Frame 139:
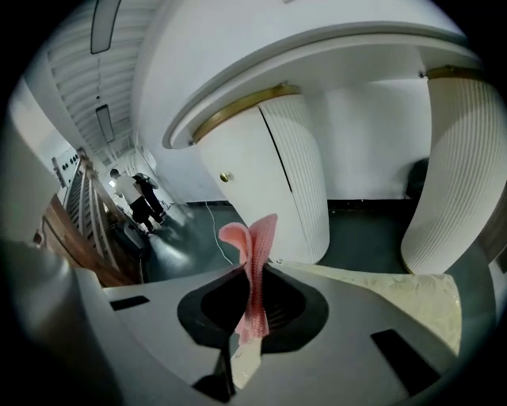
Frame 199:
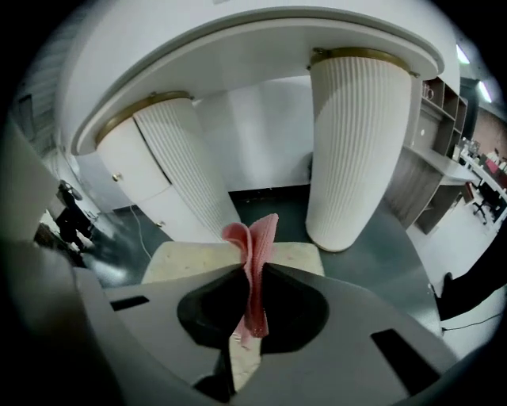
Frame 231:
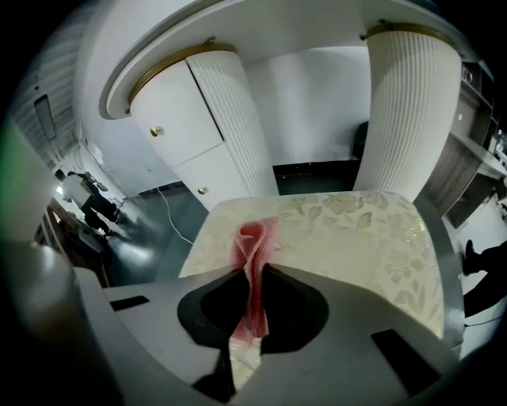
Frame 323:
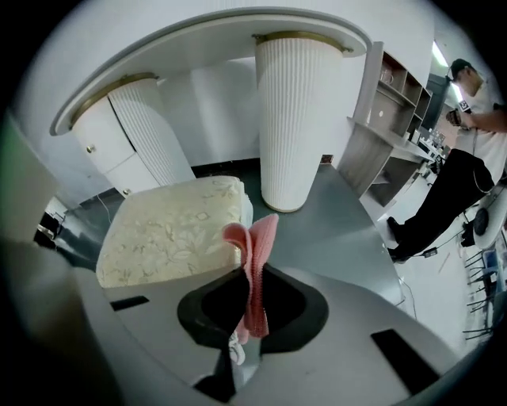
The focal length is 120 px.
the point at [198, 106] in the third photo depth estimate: 20.8 cm
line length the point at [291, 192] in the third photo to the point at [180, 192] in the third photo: 117.6 cm
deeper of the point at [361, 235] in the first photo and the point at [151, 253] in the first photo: the point at [151, 253] in the first photo
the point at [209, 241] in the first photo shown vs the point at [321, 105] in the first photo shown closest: the point at [321, 105] in the first photo shown
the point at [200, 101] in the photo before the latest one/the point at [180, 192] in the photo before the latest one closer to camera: the point at [200, 101] in the photo before the latest one
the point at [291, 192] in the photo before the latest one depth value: 76.1 cm
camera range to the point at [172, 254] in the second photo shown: 20.3 cm
